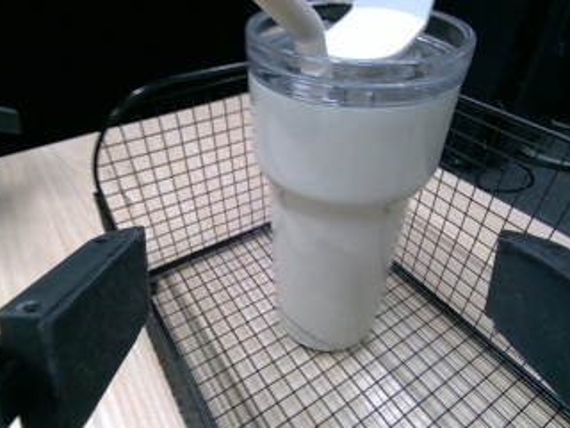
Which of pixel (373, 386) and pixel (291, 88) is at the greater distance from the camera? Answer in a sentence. Of pixel (373, 386) and pixel (291, 88), the one sitting further away is pixel (373, 386).
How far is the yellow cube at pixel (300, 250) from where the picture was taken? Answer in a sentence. I don't see the yellow cube anywhere in the frame.
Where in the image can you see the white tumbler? (342, 188)
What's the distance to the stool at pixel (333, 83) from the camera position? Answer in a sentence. No stool in view, so I can't say.
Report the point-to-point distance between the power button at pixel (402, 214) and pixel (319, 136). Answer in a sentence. I can't spot any power button.
